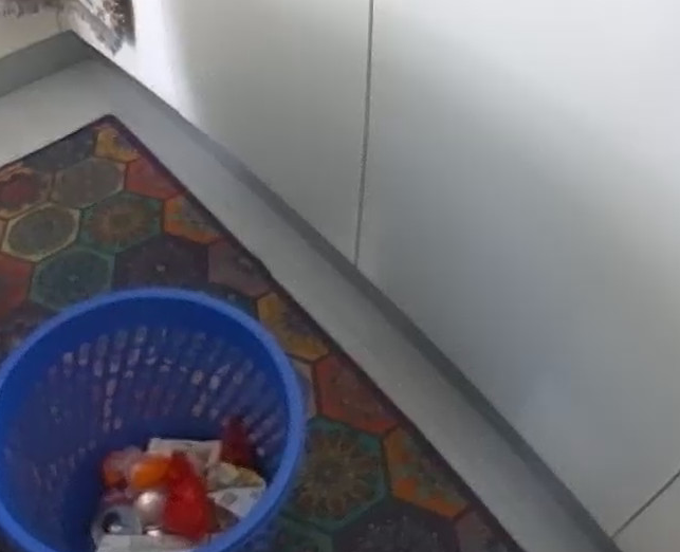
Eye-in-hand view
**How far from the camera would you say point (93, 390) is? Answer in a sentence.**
From the viewpoint of this photo, point (93, 390) is 54.5 cm away.

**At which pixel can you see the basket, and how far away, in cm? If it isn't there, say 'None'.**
(29, 405), 48.1 cm

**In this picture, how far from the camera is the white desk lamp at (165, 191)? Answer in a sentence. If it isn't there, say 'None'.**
None

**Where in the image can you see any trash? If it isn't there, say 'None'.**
(179, 497)

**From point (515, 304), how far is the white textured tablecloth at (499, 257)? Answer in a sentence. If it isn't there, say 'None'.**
None

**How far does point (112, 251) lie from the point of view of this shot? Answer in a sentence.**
In this image, the depth of point (112, 251) is roughly 87.7 cm.

